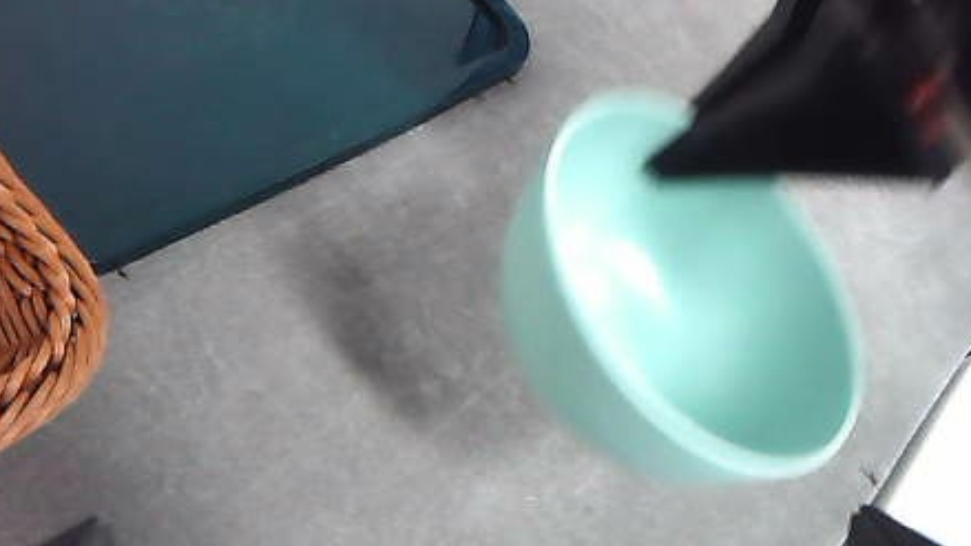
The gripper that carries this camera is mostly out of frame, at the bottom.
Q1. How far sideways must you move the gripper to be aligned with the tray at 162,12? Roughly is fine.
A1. Just about 13 centimetres left.

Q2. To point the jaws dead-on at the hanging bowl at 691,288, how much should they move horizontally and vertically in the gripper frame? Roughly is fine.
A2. It's 7 centimetres right and 6 centimetres down.

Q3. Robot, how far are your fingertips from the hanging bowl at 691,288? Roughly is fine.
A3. approx 26 centimetres

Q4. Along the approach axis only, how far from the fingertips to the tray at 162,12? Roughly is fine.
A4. The tray at 162,12: 31 centimetres.

